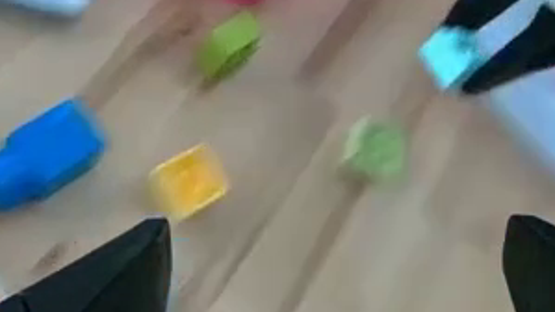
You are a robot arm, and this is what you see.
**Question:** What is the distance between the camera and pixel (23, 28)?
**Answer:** around 35.1 centimetres

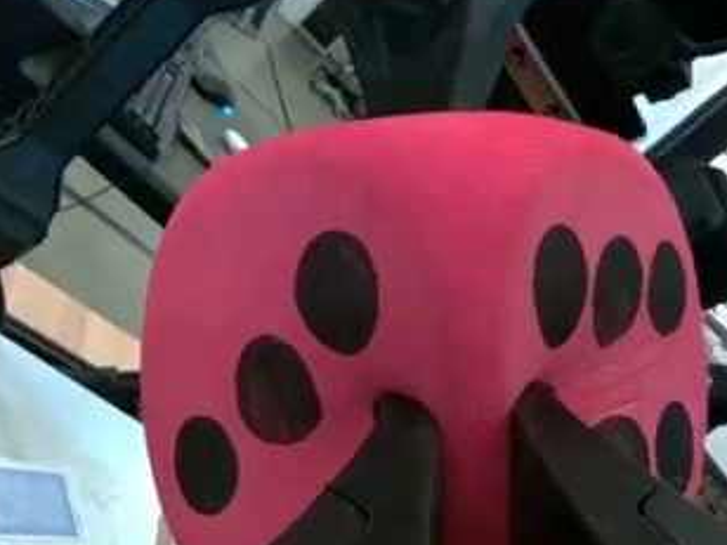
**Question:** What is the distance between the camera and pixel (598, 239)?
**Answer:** around 11.7 centimetres

